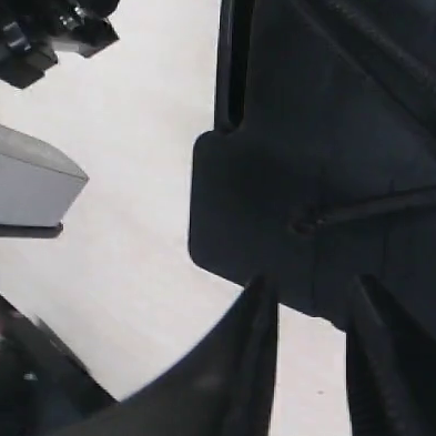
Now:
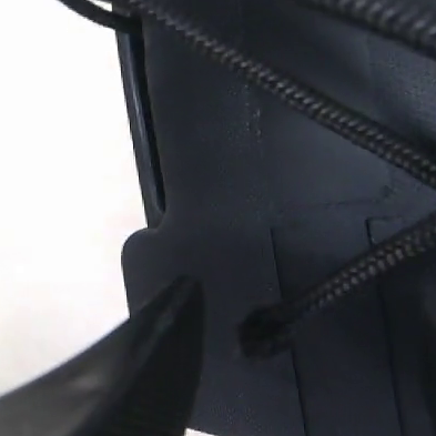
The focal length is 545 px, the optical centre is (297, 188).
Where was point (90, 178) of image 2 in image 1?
[152, 56]
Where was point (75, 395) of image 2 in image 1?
on the gripper
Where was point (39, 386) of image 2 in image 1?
on the gripper
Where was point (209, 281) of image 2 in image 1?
[260, 178]
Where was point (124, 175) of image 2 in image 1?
[186, 65]
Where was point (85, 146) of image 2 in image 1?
[153, 28]
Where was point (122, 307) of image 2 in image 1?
[159, 171]
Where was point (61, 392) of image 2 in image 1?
on the gripper
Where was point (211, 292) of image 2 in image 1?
[260, 186]
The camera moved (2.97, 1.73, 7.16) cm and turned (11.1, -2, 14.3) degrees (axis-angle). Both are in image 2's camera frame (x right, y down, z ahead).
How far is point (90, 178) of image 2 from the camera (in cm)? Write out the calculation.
In image 1: (152, 56)
Lens distortion: small
With the camera's turn undone = (152, 56) rotated by (-11.1, 2, -14.3) degrees = (161, 200)
Shift in x = 161 - 90 = 71 px
Pixels from centre = 161 - 297 = -136 px
Depth = (focal length * move right - pixels from centre * move ahead) / shift = (545 * 2.97 - (-136) * 7.16) / 71 = (1618.65 - (-973.76)) / 71 = 2592.41 / 71 = 36.5 cm
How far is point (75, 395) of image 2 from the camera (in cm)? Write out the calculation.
In image 1: it moves with the camera, so can't triangulate
Depth ~ 7.0 cm
